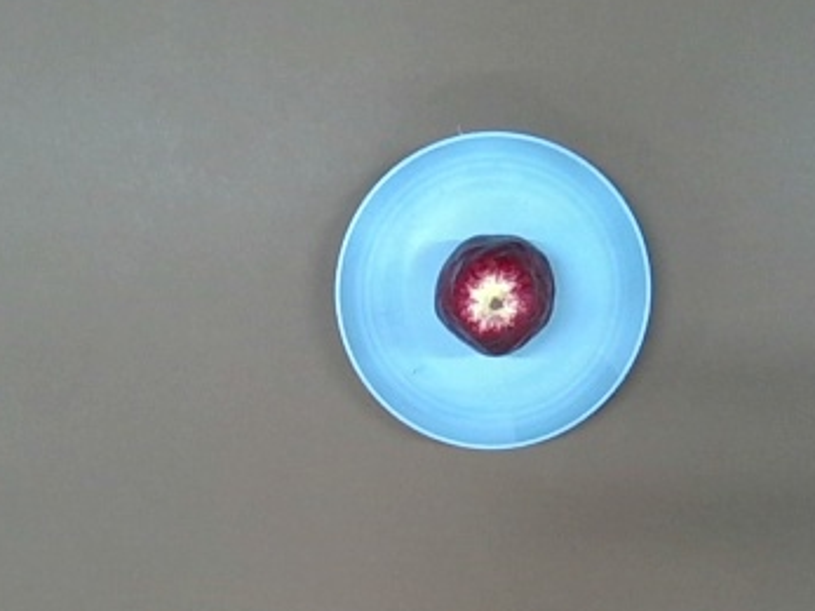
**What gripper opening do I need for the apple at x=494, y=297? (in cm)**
Approximately 6.8 centimeters.

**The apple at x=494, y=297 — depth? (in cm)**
Approximately 51.9 centimeters.

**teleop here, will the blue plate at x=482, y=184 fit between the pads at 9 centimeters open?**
No.

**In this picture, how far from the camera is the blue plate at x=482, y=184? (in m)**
Approximately 0.581 meters.

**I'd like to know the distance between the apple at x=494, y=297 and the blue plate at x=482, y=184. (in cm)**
Approximately 10.2 centimeters.

